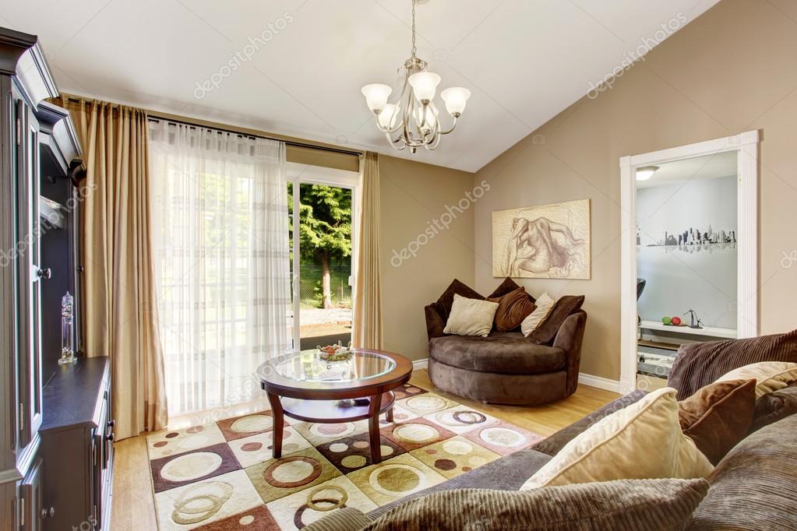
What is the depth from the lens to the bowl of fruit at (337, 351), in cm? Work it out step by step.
Edges: (318, 354), (353, 351)
Real span parallel to the image plane ≈ 25.5 cm
Span in the image = √((353 − 318)² + (354 − 351)²) = 35 px
Focal length ≈ 400 px
Depth = focal length × real span / span in the image = 400 × 25.5 / 35 = 291.4 cm
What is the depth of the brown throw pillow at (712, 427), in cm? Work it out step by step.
Edges: (714, 382), (714, 465)
Real span parallel to the image plane ≈ 23.6 cm
Span in the image = 465 − 382 = 83 px
Depth = focal length × real span / span in the image = 400 × 23.6 / 83 = 113.7 cm
